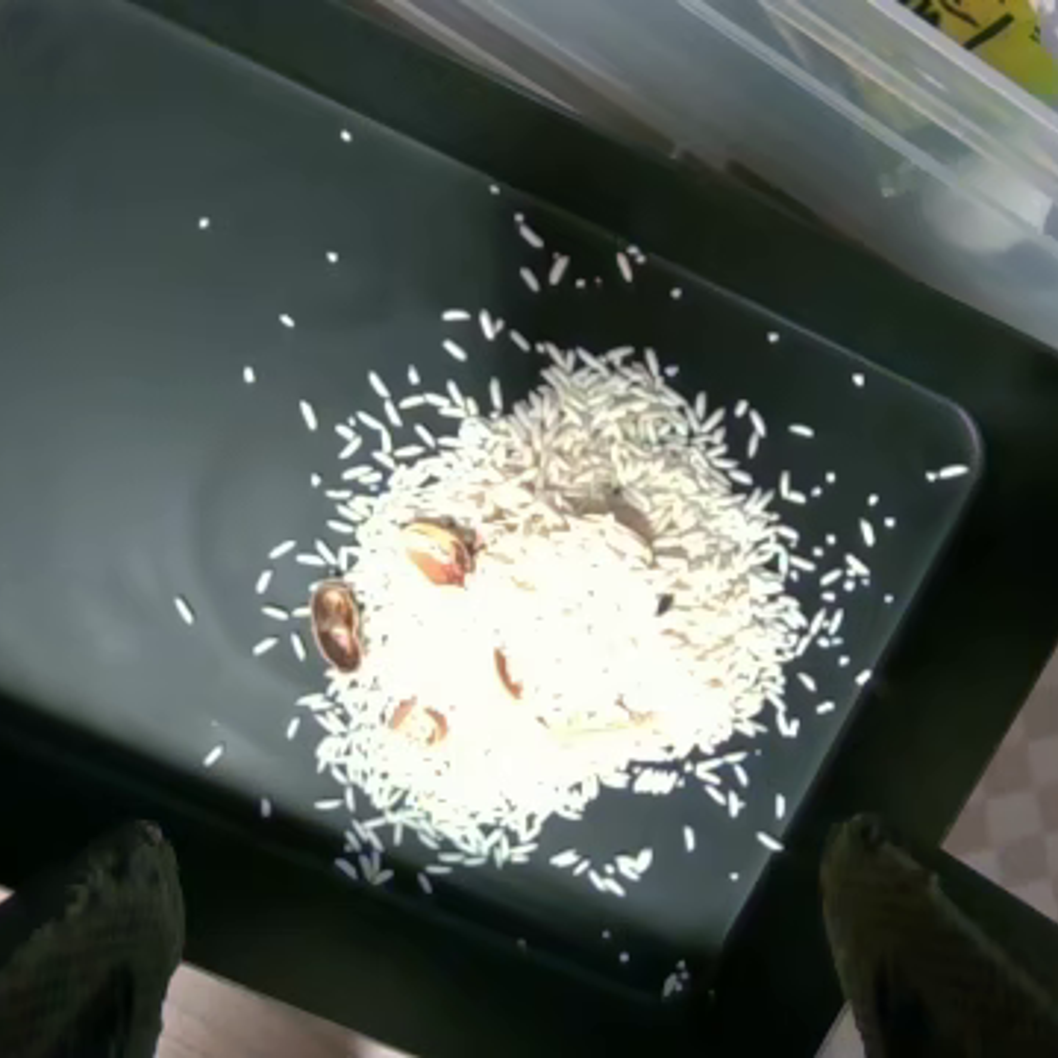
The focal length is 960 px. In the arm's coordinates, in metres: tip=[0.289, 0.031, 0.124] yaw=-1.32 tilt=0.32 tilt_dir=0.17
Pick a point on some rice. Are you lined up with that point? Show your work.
Rice: at (548, 589)
Where the gripper would land: (475, 601)
Error right in the image ≈ 0.017 m
Error up in the image ≈ 0.004 m
Image right, in the arm's axes = (cos(yaw), sin(yaw)) = (cos(-1.32), sin(-1.32)) = (0.248, -0.969)
Image up, in the arm's axes = (-sin(yaw), cos(yaw)) = (0.969, 0.248)
Move = error right × image right + error up × image up = 0.017 × (0.248, -0.969) + 0.004 × (0.969, 0.248) = (0.008, -0.015) m
New position = tip + move = (0.289, 0.031) + (0.008, -0.015) = (0.297, 0.016) m
Distance to move = √(0.008² + (-0.015)²) = 0.017 m
Lined up (within 0.02 m)? 0.017 < 0.02, so yes
